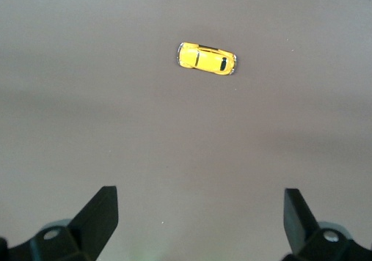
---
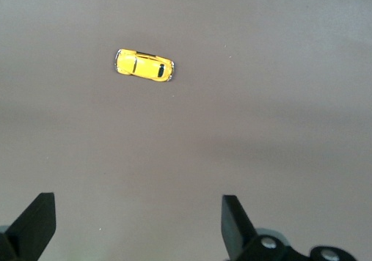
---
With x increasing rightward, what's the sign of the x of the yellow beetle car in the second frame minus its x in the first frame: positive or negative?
Negative

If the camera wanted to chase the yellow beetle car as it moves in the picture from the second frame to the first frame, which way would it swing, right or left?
Right

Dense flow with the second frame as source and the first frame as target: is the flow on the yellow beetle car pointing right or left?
Right

